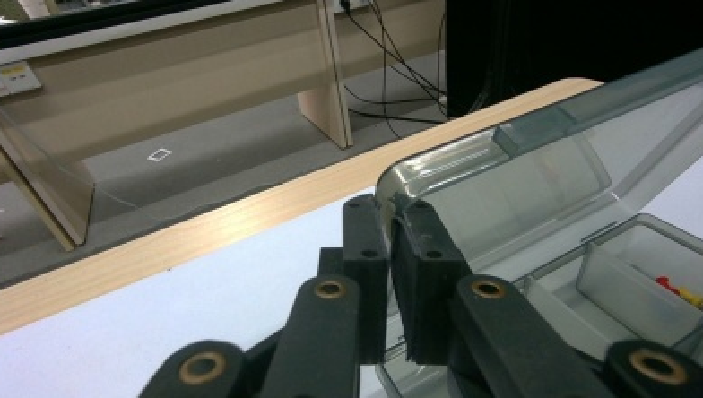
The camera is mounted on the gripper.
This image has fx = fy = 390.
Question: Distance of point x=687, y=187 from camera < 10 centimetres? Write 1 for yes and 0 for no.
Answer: 0

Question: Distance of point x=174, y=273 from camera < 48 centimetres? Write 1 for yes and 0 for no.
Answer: 1

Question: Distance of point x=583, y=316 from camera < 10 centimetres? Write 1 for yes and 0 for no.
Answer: 0

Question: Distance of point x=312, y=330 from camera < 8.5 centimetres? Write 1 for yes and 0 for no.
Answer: 1

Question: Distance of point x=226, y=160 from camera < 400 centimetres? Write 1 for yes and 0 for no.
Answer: 1

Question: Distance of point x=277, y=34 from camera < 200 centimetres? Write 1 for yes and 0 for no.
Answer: 1

